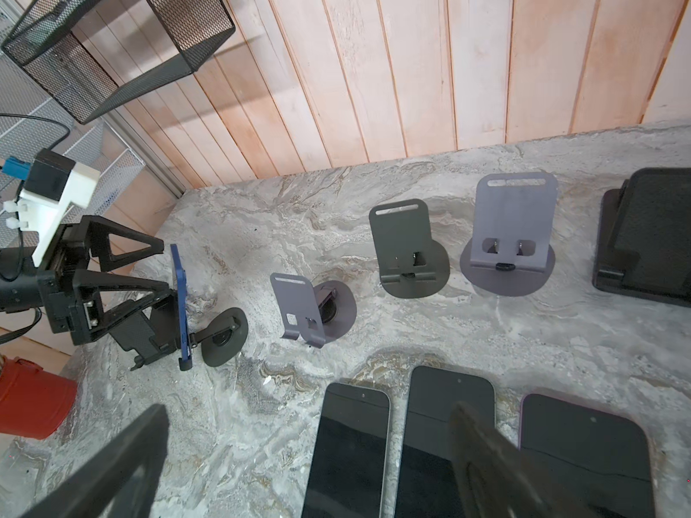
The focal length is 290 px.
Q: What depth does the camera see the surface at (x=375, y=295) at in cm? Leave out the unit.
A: 37.5
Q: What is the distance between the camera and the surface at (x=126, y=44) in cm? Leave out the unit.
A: 49.0
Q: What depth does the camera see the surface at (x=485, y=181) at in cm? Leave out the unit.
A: 28.5
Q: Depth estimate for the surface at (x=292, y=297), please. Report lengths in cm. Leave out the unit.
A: 32.4
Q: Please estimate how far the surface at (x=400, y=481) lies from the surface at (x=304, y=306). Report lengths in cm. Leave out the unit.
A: 17.3
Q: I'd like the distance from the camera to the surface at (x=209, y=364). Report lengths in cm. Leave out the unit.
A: 40.1
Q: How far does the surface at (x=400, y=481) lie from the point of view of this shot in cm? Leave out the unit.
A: 26.3
